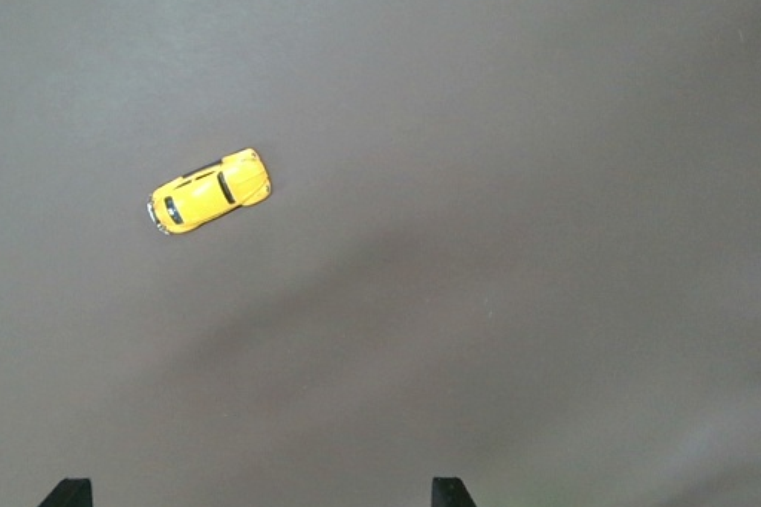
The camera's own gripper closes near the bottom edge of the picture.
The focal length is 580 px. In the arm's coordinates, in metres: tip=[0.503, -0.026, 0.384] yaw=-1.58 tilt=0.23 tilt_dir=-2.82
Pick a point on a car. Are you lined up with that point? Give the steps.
Car: pixel (208, 191)
Where the gripper would land: (256, 215)
Error right in the image ≈ -0.040 m
Error up in the image ≈ 0.029 m
Image right, in the arm's axes = (cos(yaw), sin(yaw)) = (cos(-1.58), sin(-1.58)) = (-0.009, -1.000)
Image up, in the arm's axes = (-sin(yaw), cos(yaw)) = (1.000, -0.009)
Move = error right × image right + error up × image up = -0.040 × (-0.009, -1.000) + 0.029 × (1.000, -0.009) = (0.029, 0.040) m
New position = tip + move = (0.503, -0.026) + (0.029, 0.040) = (0.532, 0.014) m
Distance to move = √(0.029² + 0.040²) = 0.049 m
Lined up (within 0.02 m)? 0.049 ≥ 0.02, so no
